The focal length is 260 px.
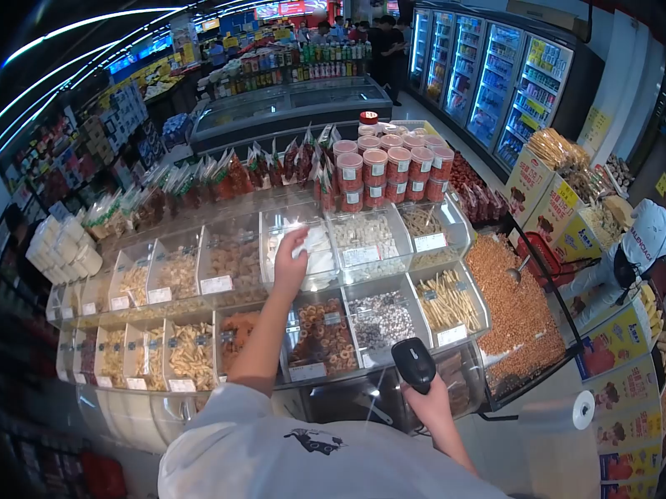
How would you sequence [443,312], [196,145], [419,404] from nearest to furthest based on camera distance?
1. [419,404]
2. [443,312]
3. [196,145]

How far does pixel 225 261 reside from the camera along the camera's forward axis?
760 mm

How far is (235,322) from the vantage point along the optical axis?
2.344 feet

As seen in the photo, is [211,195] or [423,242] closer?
[423,242]

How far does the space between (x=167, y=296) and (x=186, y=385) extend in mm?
262

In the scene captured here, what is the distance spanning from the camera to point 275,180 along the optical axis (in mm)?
762

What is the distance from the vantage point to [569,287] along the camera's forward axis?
1.214m

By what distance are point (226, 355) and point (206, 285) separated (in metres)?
0.215

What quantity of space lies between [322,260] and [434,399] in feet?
1.511

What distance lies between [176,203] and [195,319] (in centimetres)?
39.4

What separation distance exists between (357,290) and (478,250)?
66.3cm

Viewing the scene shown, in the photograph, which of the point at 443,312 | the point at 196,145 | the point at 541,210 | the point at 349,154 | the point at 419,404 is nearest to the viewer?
the point at 419,404

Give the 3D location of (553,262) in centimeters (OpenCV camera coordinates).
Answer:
(176.6, 9.2, 148.7)

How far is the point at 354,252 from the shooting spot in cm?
65.1

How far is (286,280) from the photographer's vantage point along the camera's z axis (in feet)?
1.659

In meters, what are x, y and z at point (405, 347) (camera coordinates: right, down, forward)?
(0.131, 0.179, 0.432)

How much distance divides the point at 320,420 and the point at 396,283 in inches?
23.41

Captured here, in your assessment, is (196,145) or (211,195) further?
(196,145)

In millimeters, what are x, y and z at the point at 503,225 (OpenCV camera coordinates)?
(921, -137, 1167)

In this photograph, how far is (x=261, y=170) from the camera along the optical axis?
79.5cm

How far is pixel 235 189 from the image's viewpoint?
0.811m

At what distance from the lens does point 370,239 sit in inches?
31.60

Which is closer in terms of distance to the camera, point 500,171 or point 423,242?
point 423,242
